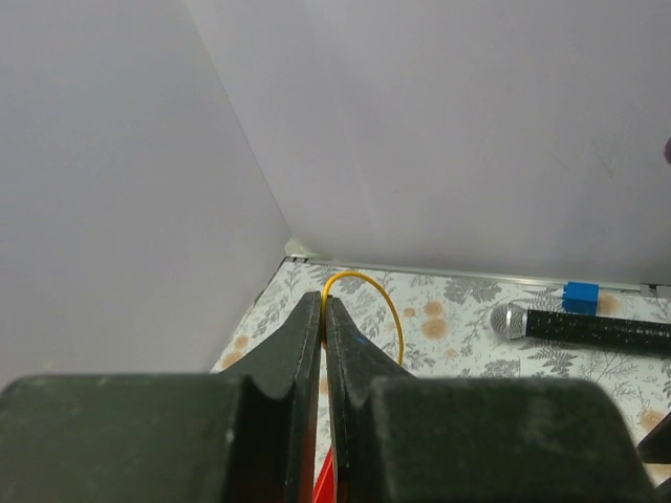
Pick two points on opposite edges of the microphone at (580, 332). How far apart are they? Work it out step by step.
Physical span ≈ 3.7 cm
Edge pixels: (579, 343), (582, 315)
Span in pixels = √((582 − 579)² + (343 − 315)²) = 28 px
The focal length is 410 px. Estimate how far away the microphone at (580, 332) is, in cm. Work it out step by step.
Depth = focal length × physical span ÷ span in pixels = 410 × 3.7 ÷ 28 = 54.2 cm
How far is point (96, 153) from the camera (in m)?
0.54
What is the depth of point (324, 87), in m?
0.63
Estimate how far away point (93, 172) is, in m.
0.54
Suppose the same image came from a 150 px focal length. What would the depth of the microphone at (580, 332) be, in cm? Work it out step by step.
Depth = focal length × physical span ÷ span in pixels = 150 × 3.7 ÷ 28 = 19.8 cm
